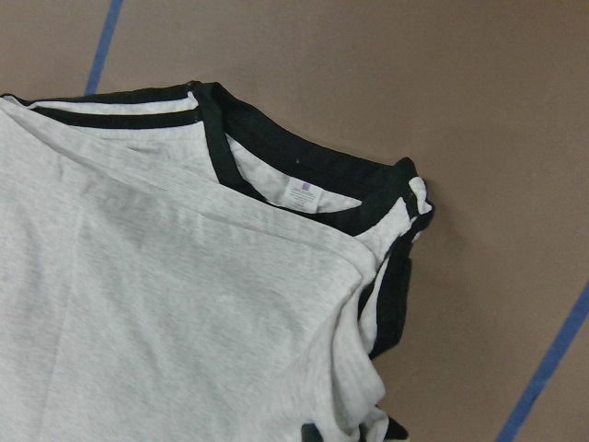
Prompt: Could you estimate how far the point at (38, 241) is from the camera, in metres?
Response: Around 0.368 metres

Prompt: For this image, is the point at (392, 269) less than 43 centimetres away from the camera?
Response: Yes

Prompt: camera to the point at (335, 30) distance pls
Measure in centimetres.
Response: Around 29.6 centimetres

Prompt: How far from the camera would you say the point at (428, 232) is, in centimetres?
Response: Around 29.4 centimetres

